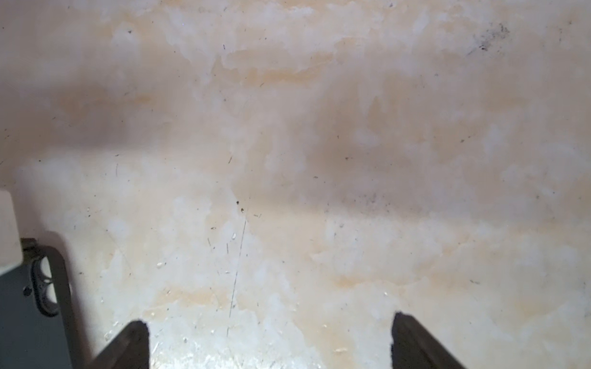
The spot at pixel x=412, y=76 is at a depth of 20.9 centimetres.
The range from the camera to the spot at pixel x=107, y=336 is 21.0 centimetres.
The spot at pixel x=177, y=332 appears at a camera distance of 20.9 centimetres.
The spot at pixel x=133, y=231 sits 21.2 centimetres from the camera.
From where the picture was taken, the spot at pixel x=462, y=70 is about 20.9 centimetres away.
